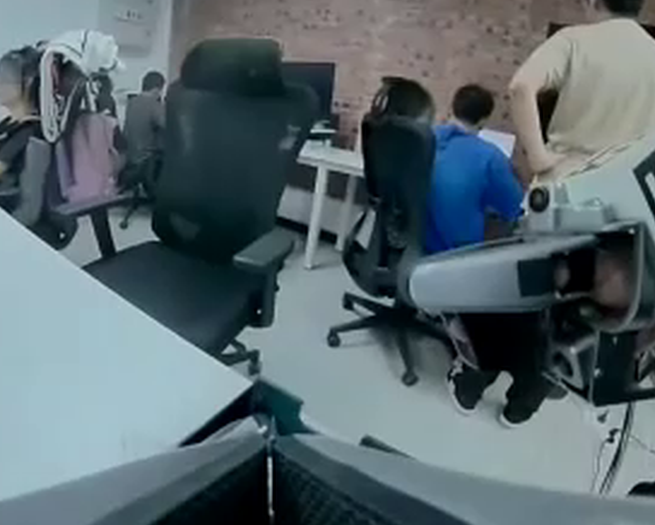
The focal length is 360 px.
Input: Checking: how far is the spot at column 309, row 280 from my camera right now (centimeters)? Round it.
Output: about 230 centimeters
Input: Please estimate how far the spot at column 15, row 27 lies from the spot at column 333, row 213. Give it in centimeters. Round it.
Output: about 306 centimeters
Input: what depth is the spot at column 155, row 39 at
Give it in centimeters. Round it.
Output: about 320 centimeters
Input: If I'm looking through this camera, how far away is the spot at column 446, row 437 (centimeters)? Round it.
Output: about 135 centimeters
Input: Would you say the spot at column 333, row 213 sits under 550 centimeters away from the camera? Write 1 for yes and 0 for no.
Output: 1
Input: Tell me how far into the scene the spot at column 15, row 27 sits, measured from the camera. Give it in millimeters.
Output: about 1988 millimeters
